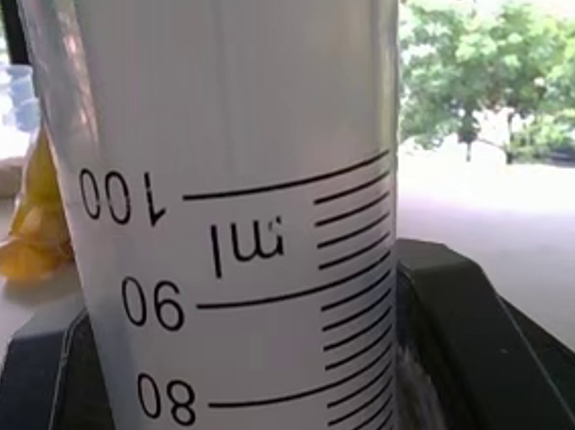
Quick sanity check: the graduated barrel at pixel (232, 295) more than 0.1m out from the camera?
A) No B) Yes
A)
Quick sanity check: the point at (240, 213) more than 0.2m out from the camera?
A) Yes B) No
B)
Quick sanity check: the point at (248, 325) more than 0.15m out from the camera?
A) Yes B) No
B)
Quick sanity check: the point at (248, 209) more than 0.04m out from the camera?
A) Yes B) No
A)
